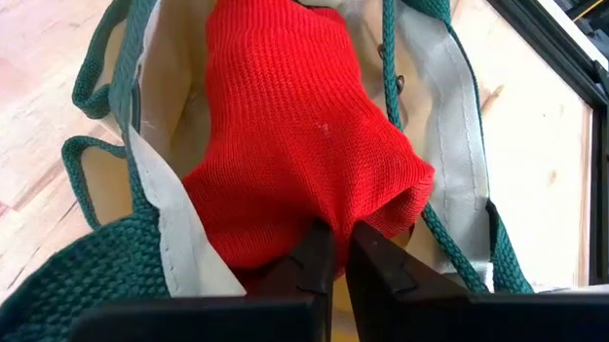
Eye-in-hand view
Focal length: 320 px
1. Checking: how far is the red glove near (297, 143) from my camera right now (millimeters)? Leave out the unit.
107
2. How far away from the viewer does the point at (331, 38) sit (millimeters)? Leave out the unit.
127
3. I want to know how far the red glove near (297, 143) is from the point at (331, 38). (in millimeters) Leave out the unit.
50
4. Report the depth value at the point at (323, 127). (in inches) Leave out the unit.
4.3
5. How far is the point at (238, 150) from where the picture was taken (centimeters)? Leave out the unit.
10.7
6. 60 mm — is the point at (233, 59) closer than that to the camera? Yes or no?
no
